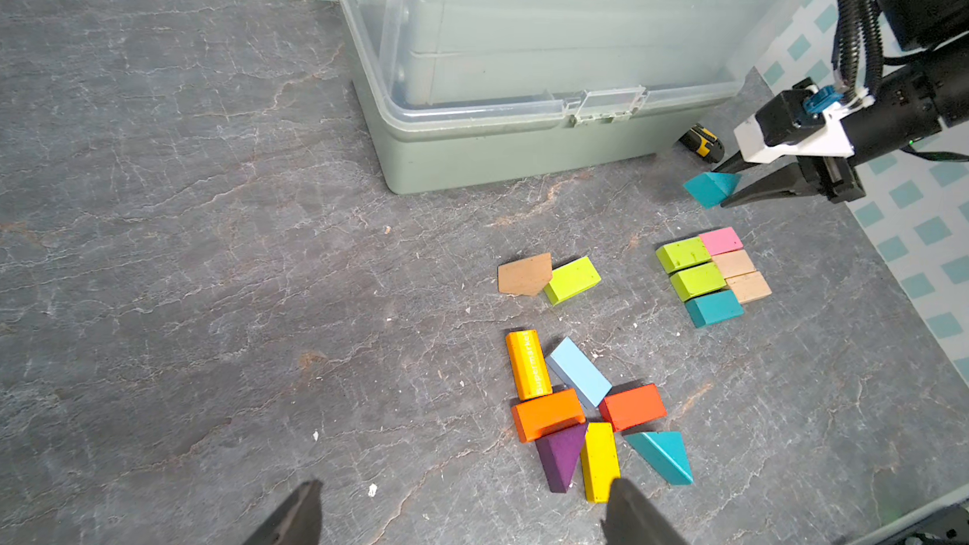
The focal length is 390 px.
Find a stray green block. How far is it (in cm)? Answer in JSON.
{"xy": [576, 276], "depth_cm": 40.9}
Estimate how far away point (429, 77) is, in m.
0.306
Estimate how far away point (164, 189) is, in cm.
36.0
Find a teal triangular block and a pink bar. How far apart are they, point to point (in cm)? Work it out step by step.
Teal triangular block: at (662, 449), depth ≈ 33.9 cm
Pink bar: at (720, 239), depth ≈ 48.8 cm
Offset in the image plane ≈ 23.9 cm
Depth offset = 48.8 − 33.9 = 14.9 cm
Total distance = √(offset in the image plane² + depth offset²) = √(23.9² + 14.9²) = 28.2 cm
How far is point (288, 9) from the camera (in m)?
0.491
